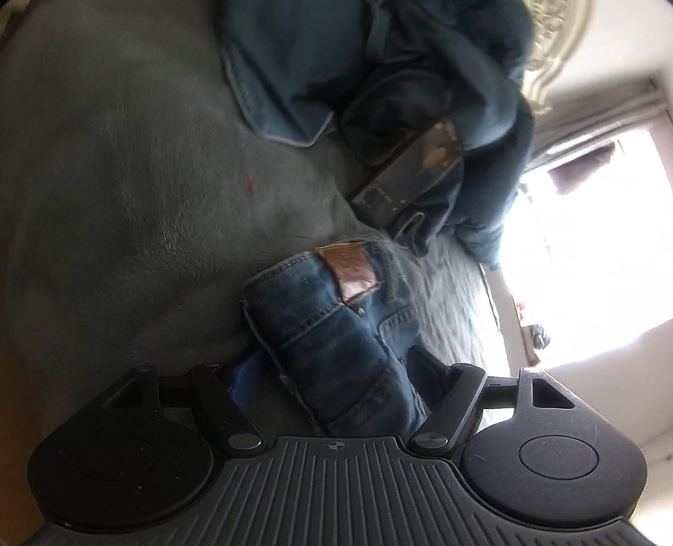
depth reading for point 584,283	2.3 m
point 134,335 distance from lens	0.1 m
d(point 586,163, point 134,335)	2.6 m
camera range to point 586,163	1.7 m
